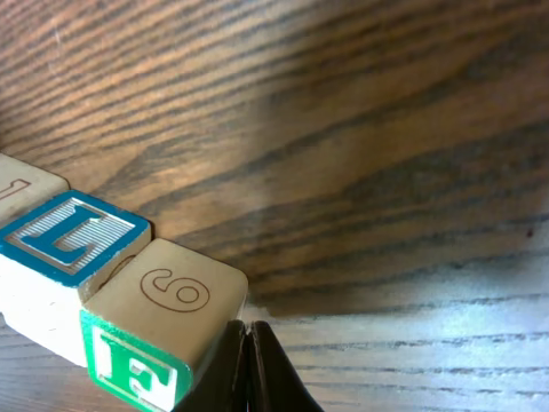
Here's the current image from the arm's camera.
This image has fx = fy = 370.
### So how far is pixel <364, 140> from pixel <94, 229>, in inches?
approx. 2.8 inches

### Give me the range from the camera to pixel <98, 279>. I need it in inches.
approx. 3.3 inches

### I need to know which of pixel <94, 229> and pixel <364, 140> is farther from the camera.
pixel <94, 229>

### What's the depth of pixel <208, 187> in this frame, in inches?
approx. 3.5 inches

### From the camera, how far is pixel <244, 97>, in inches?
approx. 3.0 inches

